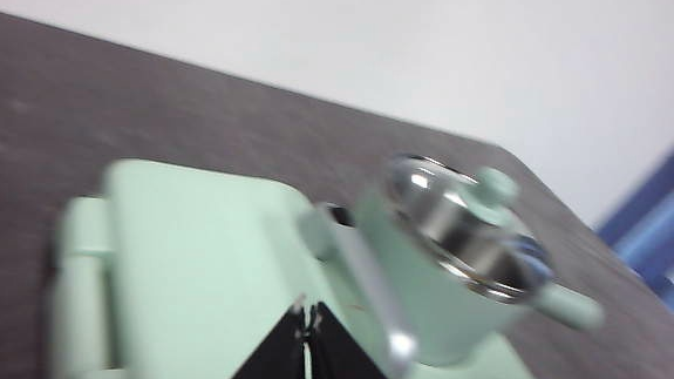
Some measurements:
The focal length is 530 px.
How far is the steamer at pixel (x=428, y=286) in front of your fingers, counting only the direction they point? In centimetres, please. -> 21.6 cm
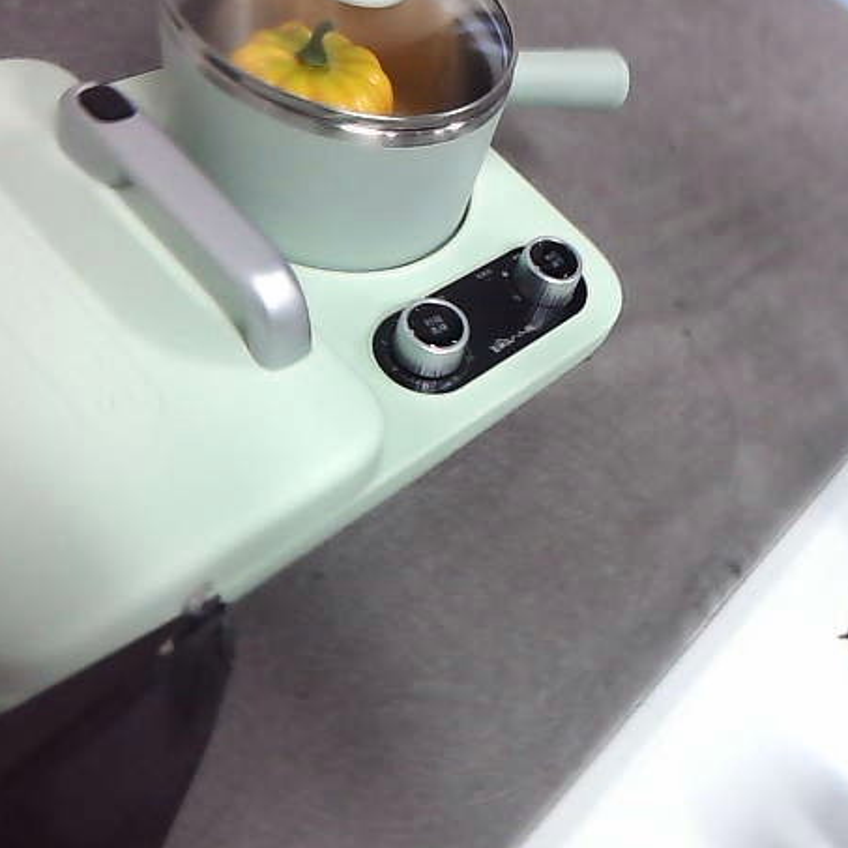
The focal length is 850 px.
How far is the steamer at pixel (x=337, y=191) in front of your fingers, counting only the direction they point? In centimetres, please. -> 27.2 cm
